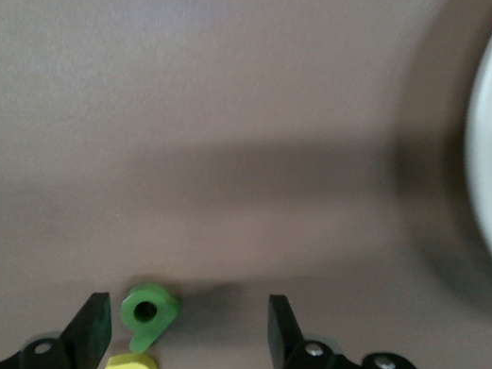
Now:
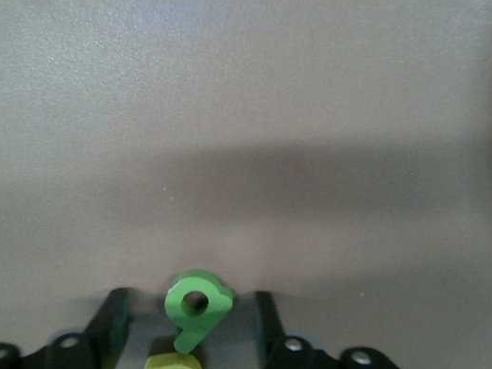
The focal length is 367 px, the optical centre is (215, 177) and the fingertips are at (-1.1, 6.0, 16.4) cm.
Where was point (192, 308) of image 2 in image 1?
[144, 315]
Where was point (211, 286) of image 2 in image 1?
[159, 297]
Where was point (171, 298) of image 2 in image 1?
[125, 307]
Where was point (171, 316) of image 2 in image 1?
[125, 322]
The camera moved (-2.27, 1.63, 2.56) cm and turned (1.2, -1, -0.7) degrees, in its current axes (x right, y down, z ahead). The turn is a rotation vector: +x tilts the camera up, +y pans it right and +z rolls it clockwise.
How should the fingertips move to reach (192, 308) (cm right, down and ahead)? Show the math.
Same point in image 1: (144, 315)
Lens distortion: small
Corrected for the turn = (144, 315) rotated by (-1.2, 1, 0.7) degrees = (148, 323)
Disparity in x = 148 - 192 = -44 px
Pixels from centre = 148 - 215 = -67 px
Depth = (focal length * move right - pixels from centre * move ahead) / disparity = (367 * (-2.27) - (-67) * 2.56) / (-44) = (-833.09 - (-171.52)) / (-44) = -661.57 / (-44) = 15.0 cm
Right of the camera = (x - centre x) * depth / focal length = (192 - 215) * 15.0 / 367 = -0.9 cm
Down from the camera = (y - centre y) * depth / focal length = (308 - 177) * 15.0 / 367 = 5.4 cm
Offset = (right, down, depth) - fingertips = (-0.9, 5.4, 15.0) - (-1.1, 6.0, 16.4) = (0.2, -0.6, -1.4) cm
Between the fingers? yes
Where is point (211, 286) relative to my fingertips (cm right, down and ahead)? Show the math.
Same point in image 1: (159, 297)
Lens distortion: small
Corrected for the turn = (159, 297) rotated by (-1.2, 1, 0.7) degrees = (164, 305)
Disparity in x = 164 - 211 = -47 px
Pixels from centre = 164 - 215 = -51 px
Depth = (focal length * move right - pixels from centre * move ahead) / disparity = (367 * (-2.27) - (-51) * 2.56) / (-47) = (-833.09 - (-130.56)) / (-47) = -702.53 / (-47) = 14.9 cm
Right of the camera = (x - centre x) * depth / focal length = (211 - 215) * 14.9 / 367 = -0.2 cm
Down from the camera = (y - centre y) * depth / focal length = (286 - 177) * 14.9 / 367 = 4.4 cm
Offset = (right, down, depth) - fingertips = (-0.2, 4.4, 14.9) - (-1.1, 6.0, 16.4) = (0.9, -1.6, -1.5) cm
Between the fingers? maybe
